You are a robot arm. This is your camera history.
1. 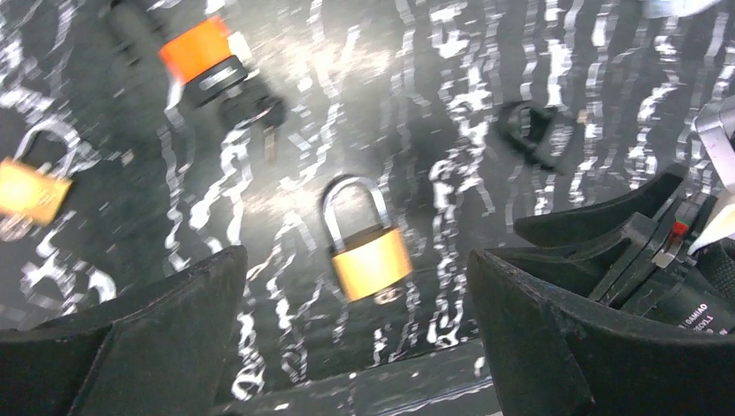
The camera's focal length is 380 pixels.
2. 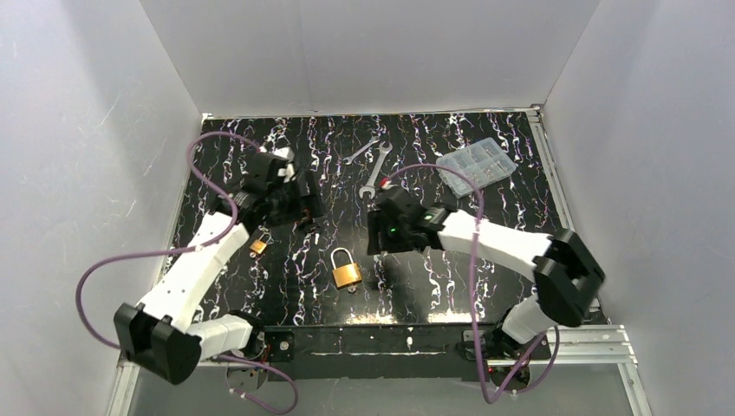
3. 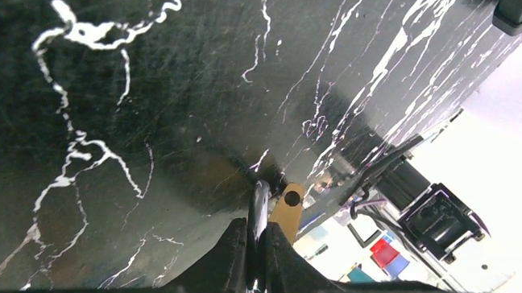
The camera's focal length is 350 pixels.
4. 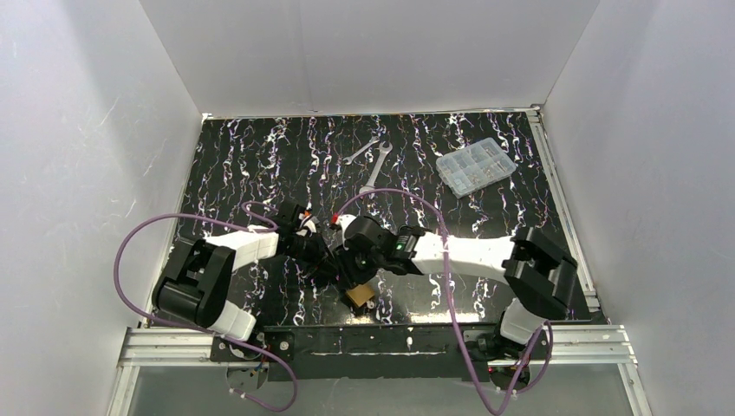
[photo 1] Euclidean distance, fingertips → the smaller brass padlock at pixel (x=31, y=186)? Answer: I'd put it at 0.229 meters.
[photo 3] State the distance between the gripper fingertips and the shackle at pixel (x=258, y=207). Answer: Roughly 0.013 meters.
